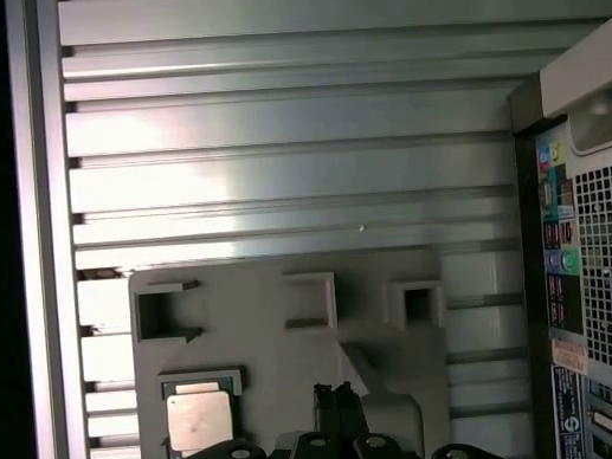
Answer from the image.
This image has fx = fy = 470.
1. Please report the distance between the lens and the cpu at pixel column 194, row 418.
around 30.6 centimetres
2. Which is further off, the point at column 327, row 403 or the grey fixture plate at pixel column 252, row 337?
the grey fixture plate at pixel column 252, row 337
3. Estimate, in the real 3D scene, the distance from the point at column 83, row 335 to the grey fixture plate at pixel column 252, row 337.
around 12.1 centimetres
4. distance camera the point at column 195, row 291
around 32.6 centimetres
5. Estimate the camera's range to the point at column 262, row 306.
around 32.6 centimetres
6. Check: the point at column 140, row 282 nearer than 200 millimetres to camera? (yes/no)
no
